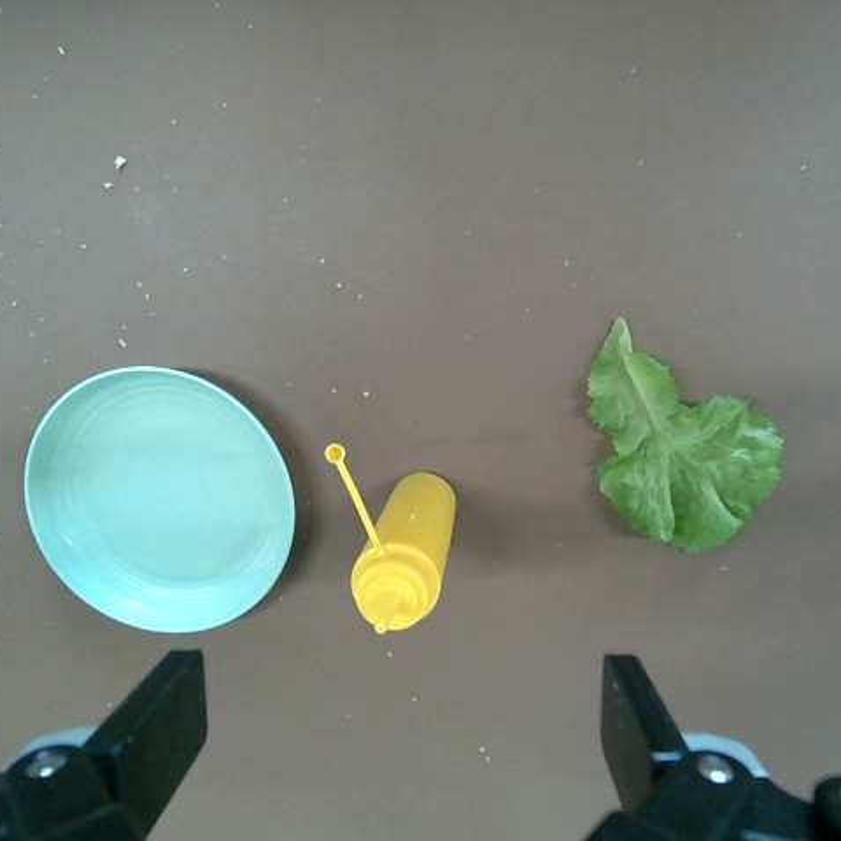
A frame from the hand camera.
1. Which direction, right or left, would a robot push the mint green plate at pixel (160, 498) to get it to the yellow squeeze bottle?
right
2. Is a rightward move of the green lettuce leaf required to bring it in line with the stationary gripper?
no
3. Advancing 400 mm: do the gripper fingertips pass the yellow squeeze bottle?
yes
